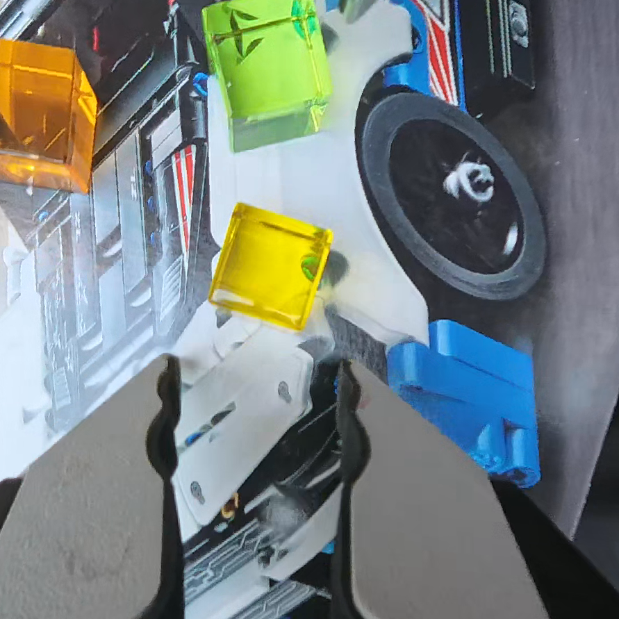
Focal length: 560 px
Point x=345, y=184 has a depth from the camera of 16 cm.
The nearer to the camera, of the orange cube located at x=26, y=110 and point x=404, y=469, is point x=404, y=469.
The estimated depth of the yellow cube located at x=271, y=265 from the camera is 14 cm.
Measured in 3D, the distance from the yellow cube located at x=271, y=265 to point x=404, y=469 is 7 cm.
